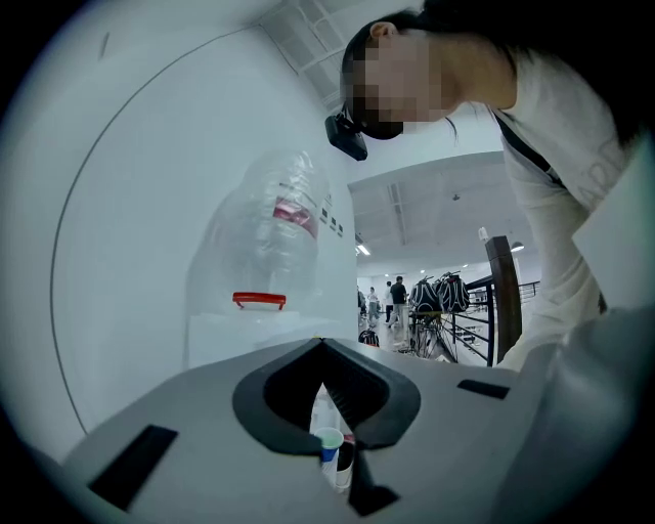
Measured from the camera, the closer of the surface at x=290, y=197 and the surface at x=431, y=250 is the surface at x=290, y=197.
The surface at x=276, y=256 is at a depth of 0.31 m.
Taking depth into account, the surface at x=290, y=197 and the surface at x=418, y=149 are 1.85 m apart.
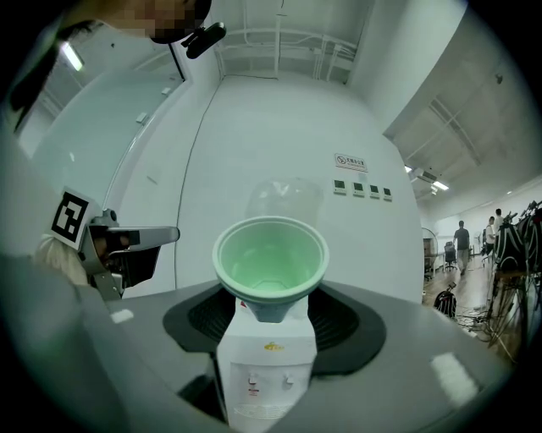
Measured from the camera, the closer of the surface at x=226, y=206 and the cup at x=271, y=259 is the cup at x=271, y=259.
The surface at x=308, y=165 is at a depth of 0.76 m.
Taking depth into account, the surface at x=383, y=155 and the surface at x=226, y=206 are 1.31 m apart.
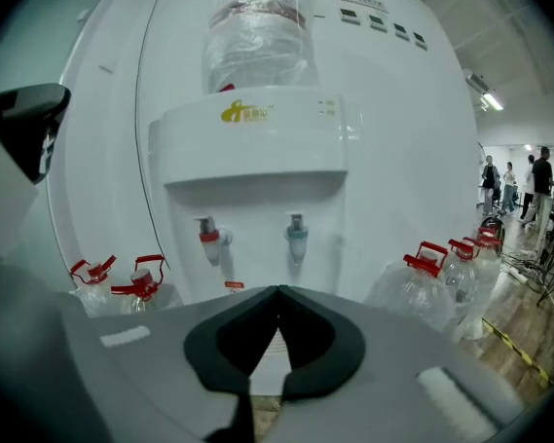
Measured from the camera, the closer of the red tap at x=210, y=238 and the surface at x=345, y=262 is the red tap at x=210, y=238.
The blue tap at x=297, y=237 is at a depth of 0.16 m.
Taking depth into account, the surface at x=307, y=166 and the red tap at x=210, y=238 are 0.14 m apart.
